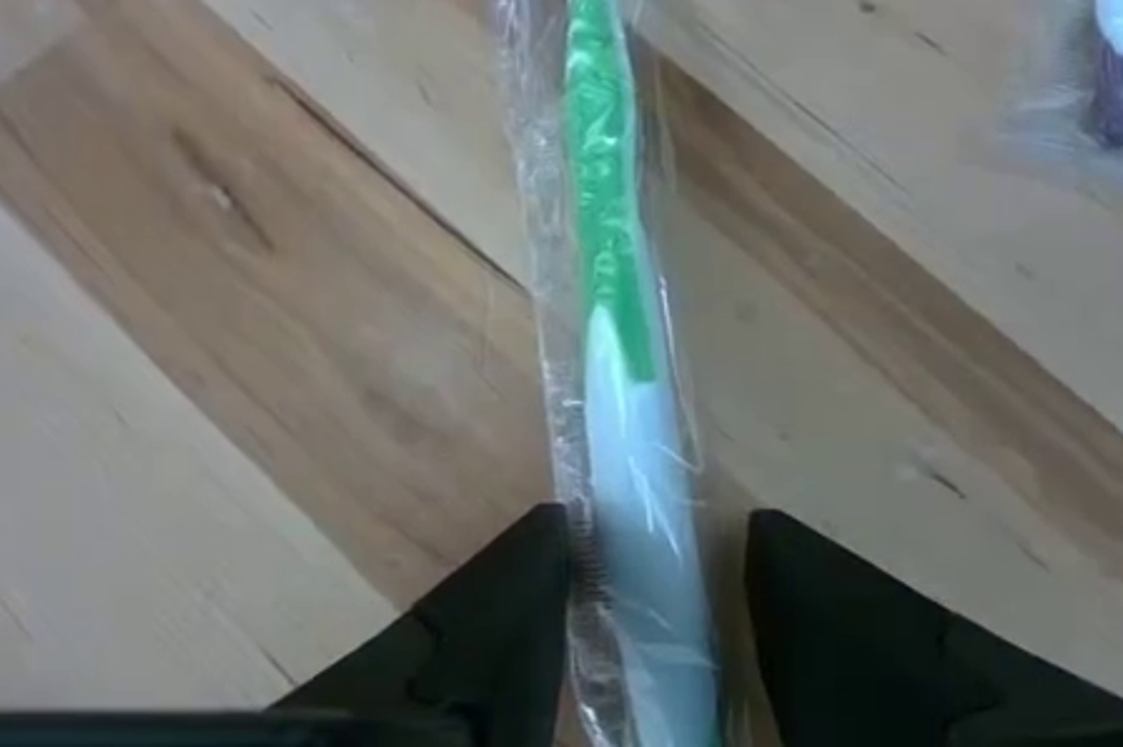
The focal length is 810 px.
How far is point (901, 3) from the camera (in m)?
0.118
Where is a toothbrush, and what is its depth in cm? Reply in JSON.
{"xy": [647, 545], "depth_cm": 9.5}
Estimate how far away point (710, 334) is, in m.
0.106
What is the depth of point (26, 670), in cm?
9.5
